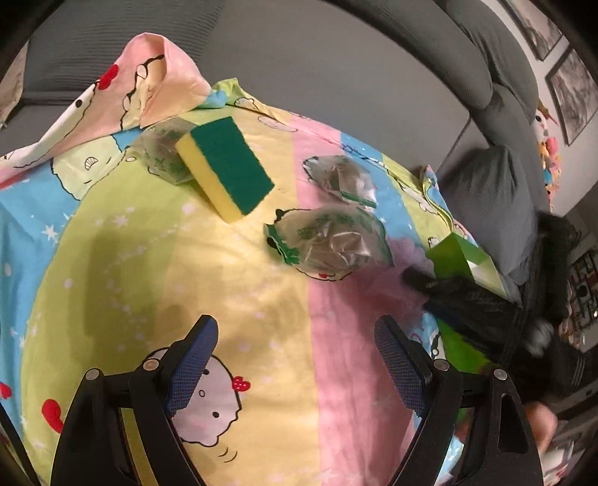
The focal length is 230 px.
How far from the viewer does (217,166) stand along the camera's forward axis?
17.3cm

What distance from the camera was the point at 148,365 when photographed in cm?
6.7

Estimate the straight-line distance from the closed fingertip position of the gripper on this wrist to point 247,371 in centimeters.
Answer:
5.9

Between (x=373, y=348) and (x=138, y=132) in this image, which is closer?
(x=373, y=348)

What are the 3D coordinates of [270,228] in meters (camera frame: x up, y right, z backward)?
(0.026, -0.026, -0.223)

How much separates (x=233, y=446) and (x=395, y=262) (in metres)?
0.213

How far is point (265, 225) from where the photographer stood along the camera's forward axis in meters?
0.225

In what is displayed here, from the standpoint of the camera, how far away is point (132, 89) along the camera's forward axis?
0.171 meters

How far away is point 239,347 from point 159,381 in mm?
93

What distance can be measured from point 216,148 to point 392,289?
0.656 ft

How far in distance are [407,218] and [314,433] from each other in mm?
376

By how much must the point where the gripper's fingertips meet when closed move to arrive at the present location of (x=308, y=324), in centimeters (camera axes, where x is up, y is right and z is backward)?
(-2.3, 1.0, -5.6)

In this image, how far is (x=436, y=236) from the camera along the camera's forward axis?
0.412 meters

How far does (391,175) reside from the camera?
0.492m

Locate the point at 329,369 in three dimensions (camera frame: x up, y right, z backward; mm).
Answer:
(-93, 26, -170)

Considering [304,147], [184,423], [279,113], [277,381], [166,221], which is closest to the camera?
[184,423]

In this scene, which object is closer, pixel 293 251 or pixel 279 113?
pixel 293 251

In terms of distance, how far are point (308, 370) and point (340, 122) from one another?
1.717ft

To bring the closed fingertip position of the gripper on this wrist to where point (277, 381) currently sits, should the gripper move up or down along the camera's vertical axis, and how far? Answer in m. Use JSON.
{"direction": "down", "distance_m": 0.056}

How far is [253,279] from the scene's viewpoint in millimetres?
188

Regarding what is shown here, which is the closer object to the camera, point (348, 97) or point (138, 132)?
point (138, 132)

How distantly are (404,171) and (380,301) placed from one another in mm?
460

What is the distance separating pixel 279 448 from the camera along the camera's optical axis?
0.389 feet

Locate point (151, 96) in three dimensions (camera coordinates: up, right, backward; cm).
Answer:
(21.4, -19.6, -20.8)

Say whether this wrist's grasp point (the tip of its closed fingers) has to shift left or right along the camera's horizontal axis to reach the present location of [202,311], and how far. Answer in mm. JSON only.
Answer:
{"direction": "left", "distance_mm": 68}

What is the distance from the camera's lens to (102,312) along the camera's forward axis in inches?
4.53

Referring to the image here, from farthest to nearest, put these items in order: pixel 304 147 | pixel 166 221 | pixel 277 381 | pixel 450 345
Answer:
pixel 304 147
pixel 450 345
pixel 166 221
pixel 277 381
